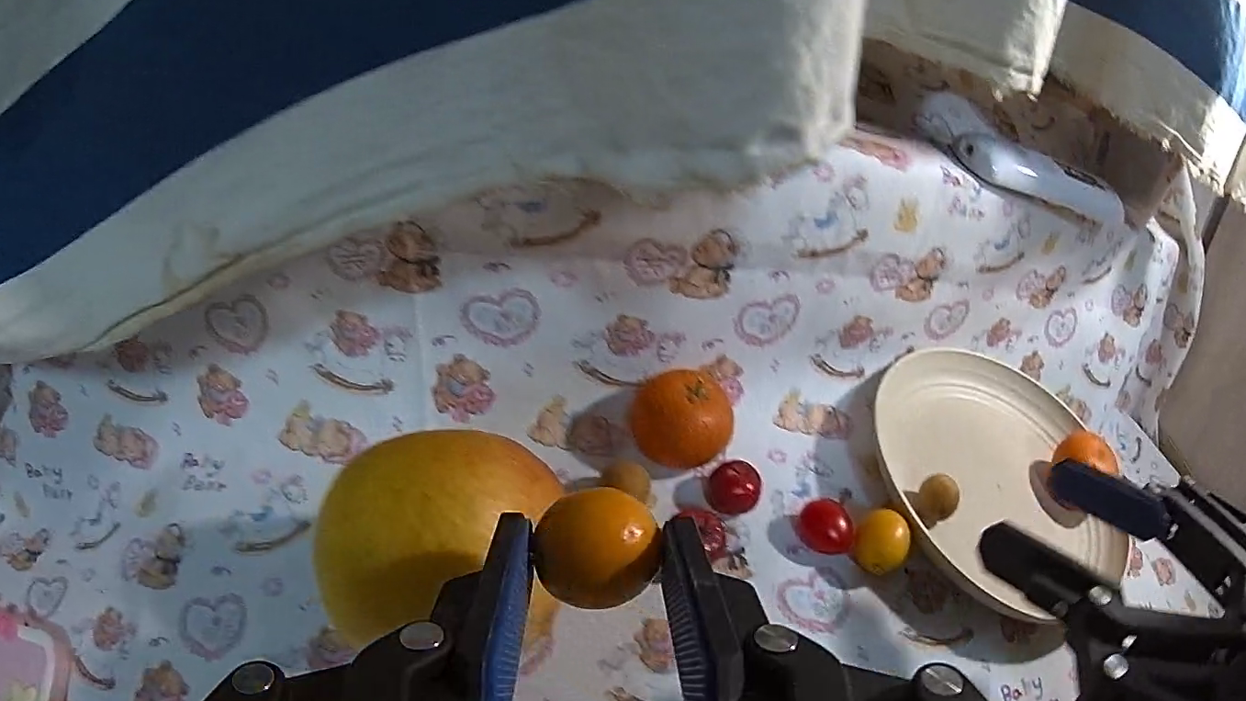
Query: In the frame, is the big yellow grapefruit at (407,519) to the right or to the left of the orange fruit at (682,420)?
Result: left
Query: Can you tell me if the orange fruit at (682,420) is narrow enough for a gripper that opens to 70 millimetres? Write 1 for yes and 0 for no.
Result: 1
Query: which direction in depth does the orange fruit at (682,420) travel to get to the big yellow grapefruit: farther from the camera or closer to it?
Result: closer
